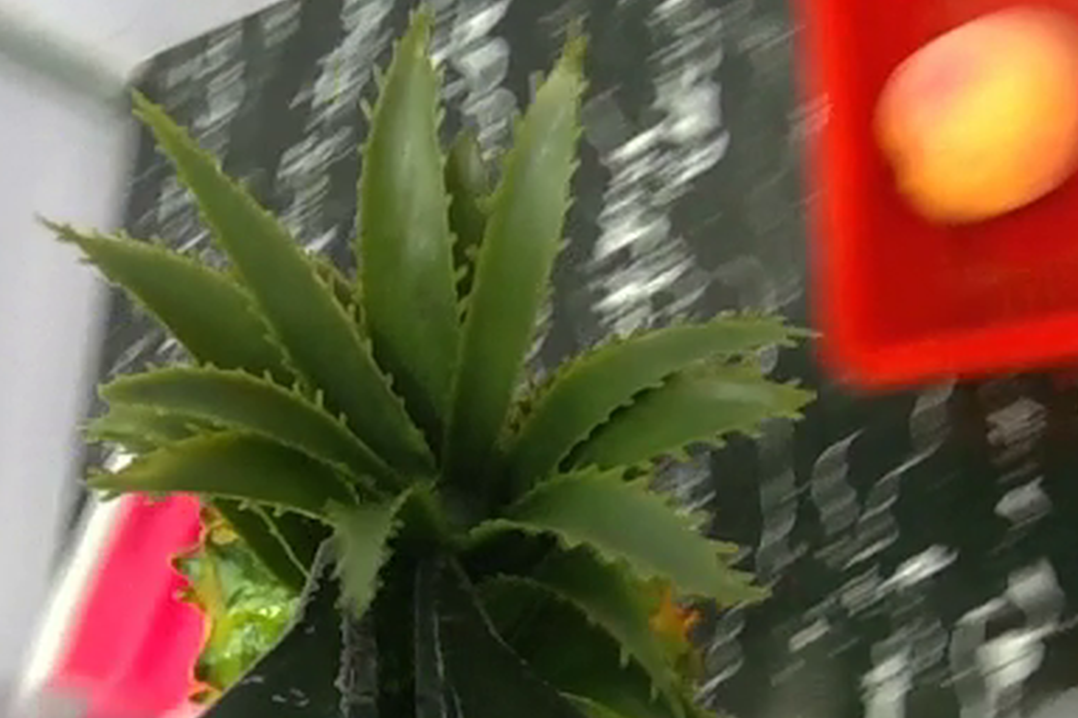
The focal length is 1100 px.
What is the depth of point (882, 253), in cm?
45.3
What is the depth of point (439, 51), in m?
0.705
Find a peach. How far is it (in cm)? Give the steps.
Position in the image: (992, 116)
Opposite edges: (957, 30), (1036, 198)
Size in the image = √((1036 − 957)² + (198 − 30)²) = 186 px
True size ≈ 7.3 cm
Depth = focal length × true size ÷ size in the image = 1100 × 7.3 ÷ 186 = 43.2 cm
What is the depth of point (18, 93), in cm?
92.0
